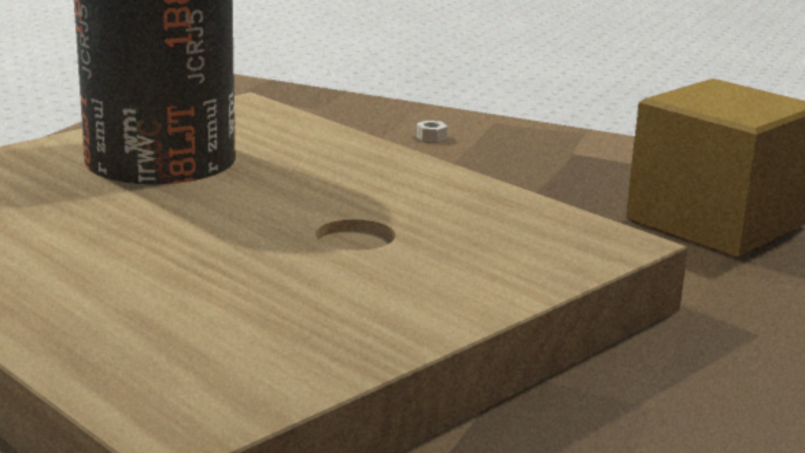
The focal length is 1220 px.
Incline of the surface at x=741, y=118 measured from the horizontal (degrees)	2
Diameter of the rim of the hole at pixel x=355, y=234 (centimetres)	2.0
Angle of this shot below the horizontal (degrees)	22
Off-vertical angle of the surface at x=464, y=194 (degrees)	90
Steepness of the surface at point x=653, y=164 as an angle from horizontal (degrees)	90
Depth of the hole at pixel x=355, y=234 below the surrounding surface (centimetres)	0.3
